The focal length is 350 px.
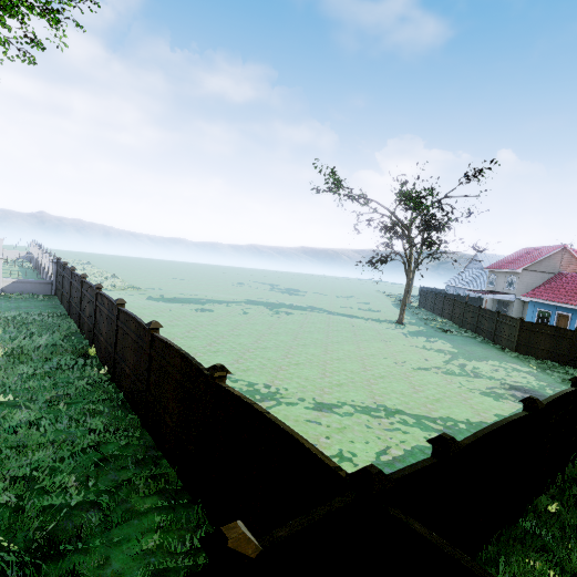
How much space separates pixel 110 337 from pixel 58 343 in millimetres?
4020

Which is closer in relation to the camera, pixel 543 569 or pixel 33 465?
pixel 543 569

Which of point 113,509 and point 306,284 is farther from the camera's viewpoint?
point 306,284

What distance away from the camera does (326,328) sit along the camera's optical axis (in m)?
24.2

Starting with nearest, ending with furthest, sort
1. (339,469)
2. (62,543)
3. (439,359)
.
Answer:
(339,469) → (62,543) → (439,359)

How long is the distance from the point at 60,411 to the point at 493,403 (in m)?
14.1

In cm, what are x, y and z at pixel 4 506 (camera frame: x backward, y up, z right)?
(-576, -347, -448)

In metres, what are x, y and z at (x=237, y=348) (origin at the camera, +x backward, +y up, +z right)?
(-16.54, -2.80, -2.33)

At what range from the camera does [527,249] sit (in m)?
43.1

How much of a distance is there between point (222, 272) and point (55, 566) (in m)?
66.9

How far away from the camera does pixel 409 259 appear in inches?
1219

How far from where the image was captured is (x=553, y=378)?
17540mm

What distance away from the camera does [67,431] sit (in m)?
8.09

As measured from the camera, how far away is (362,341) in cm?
2128

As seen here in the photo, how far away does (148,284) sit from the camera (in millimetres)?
38596

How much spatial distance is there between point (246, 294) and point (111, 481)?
34093 millimetres

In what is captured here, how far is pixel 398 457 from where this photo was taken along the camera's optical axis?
27.7 ft

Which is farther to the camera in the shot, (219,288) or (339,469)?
(219,288)

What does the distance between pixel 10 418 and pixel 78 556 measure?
4.61 meters

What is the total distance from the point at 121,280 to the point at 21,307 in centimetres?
1813

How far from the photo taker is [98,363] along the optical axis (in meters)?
12.4

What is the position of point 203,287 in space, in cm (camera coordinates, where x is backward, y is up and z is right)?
(-4179, 8, -984)

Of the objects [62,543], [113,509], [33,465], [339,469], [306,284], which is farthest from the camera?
[306,284]
